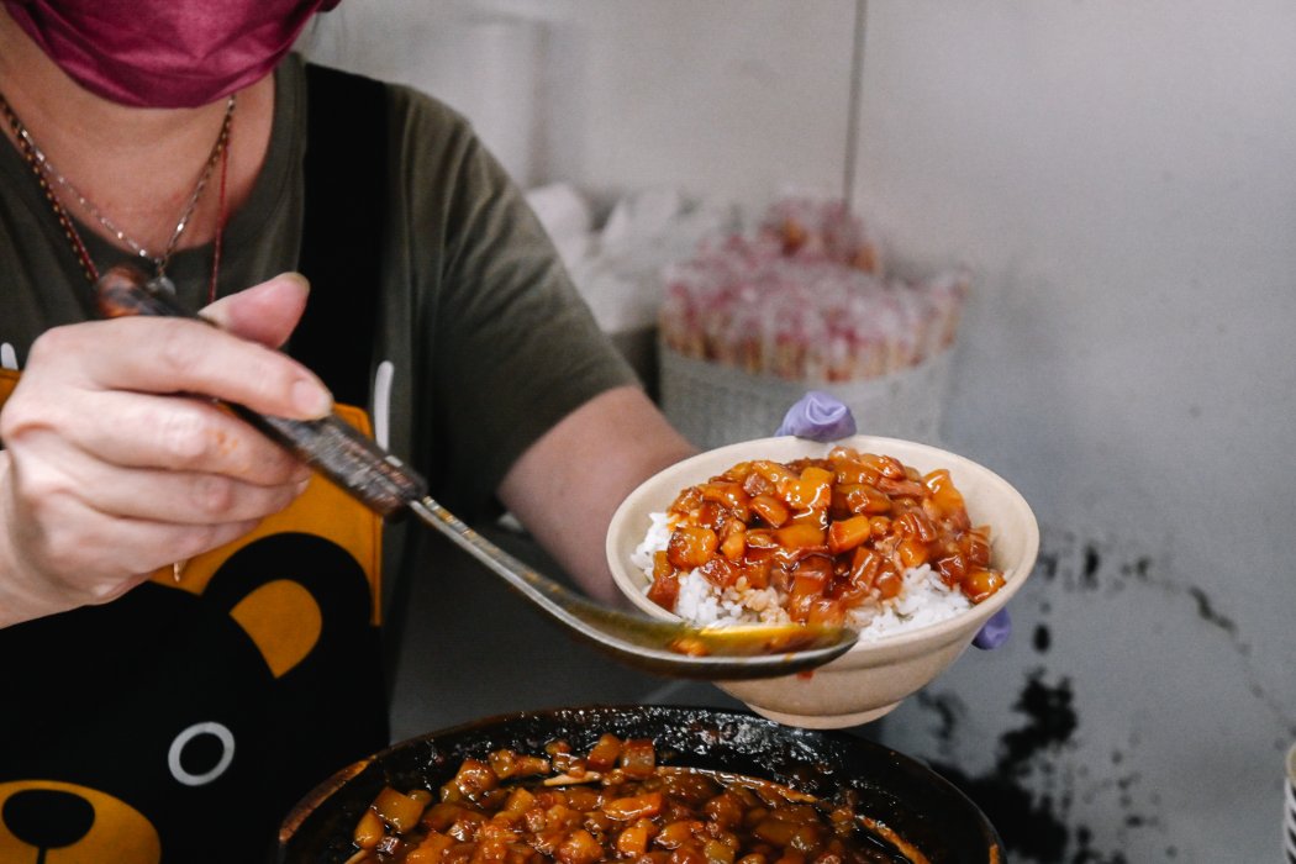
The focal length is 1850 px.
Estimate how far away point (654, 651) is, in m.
0.590
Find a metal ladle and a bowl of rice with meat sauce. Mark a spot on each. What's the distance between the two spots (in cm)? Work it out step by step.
Metal ladle: at (541, 591), depth ≈ 60.5 cm
Bowl of rice with meat sauce: at (828, 559), depth ≈ 63.4 cm
Offset across the image ≈ 9.7 cm
Depth offset = 63.4 - 60.5 = 2.9 cm
Straight-line distance = √(offset across the image² + depth offset²) = √(9.7² + 2.9²) = 10.1 cm
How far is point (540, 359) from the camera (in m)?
0.843
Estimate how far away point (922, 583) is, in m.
0.628
